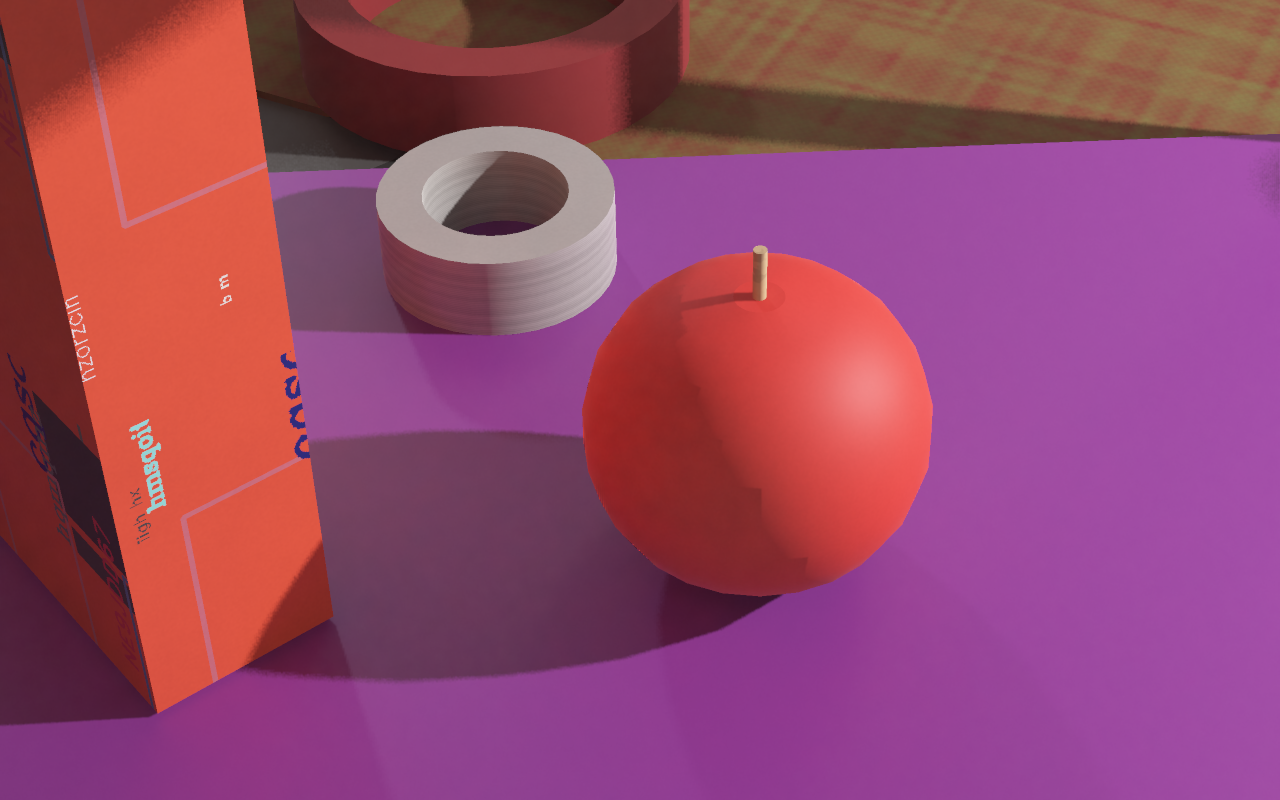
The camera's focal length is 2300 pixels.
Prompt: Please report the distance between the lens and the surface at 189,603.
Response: ~15.8 inches

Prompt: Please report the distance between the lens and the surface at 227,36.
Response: ~13.6 inches

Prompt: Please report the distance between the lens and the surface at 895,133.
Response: ~22.4 inches

